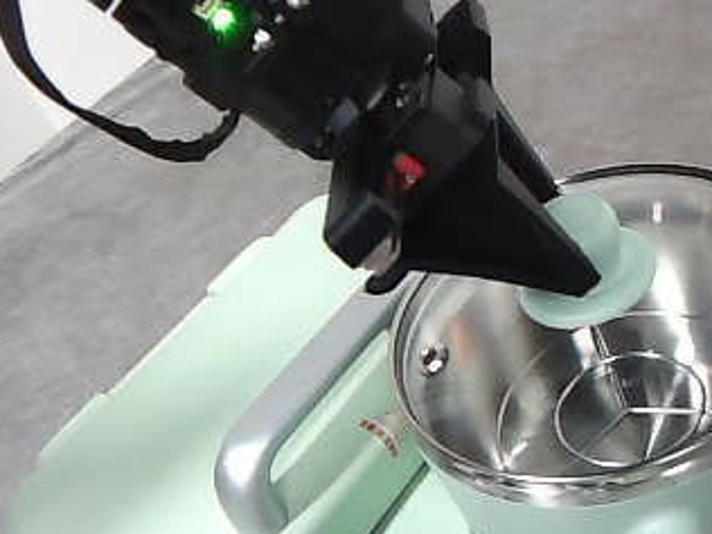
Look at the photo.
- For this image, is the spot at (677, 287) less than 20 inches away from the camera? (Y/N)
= Y
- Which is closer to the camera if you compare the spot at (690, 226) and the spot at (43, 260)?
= spot at (690, 226)
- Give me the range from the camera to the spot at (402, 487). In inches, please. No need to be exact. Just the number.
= 17
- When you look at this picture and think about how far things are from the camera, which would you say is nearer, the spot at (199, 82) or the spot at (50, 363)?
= spot at (199, 82)
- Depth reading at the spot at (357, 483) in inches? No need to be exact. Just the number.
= 17
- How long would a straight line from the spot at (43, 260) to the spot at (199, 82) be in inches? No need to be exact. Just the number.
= 22
